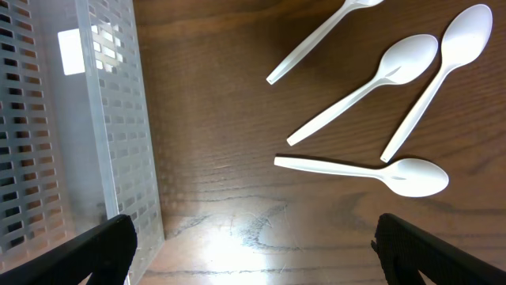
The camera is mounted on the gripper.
> To center the gripper on the white spoon located at (415, 178), go left or right?
right
> Camera distance of the white handle located at (413, 117) (cm)? A rough figure will do.
about 24 centimeters
> How much approach distance remains between the fingertips and the white spoon located at (415, 178) (cm)? A rough figure will do.
about 14 centimeters
> Which way is the white handle located at (413, 117) from the gripper, left or right?
right
